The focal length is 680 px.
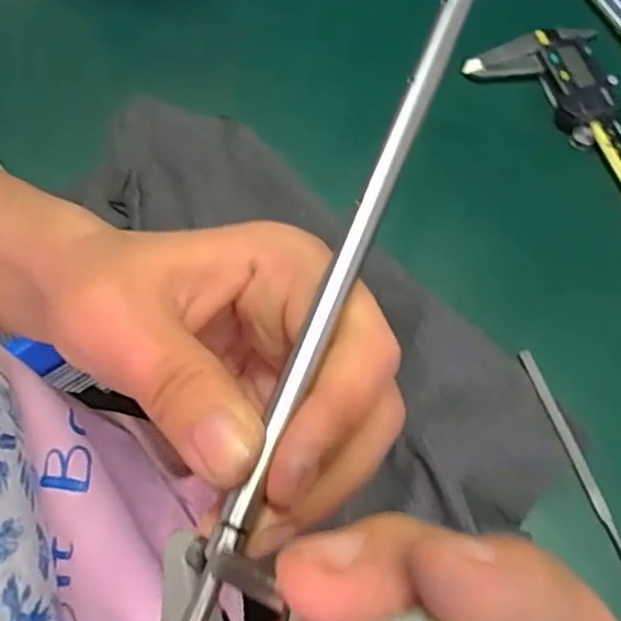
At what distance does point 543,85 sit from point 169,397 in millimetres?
325

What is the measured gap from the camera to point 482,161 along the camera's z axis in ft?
1.227

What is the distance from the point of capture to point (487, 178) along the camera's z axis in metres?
0.368

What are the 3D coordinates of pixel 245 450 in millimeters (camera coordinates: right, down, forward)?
(-14, 29, 148)

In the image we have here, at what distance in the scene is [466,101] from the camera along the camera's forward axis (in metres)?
0.391

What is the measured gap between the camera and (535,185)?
0.364m

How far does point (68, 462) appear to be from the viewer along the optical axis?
0.958ft

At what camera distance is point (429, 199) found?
360 millimetres

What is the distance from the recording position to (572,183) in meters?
0.360

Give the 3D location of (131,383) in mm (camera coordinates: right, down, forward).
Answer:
(-40, 16, 157)

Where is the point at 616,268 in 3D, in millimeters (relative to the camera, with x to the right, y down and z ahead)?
(154, -22, 333)

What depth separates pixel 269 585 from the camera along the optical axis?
0.133 m

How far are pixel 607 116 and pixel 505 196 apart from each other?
0.249 ft

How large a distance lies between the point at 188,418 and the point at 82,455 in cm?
16.1

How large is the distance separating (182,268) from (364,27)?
1.252 feet

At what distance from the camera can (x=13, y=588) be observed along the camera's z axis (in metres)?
0.221
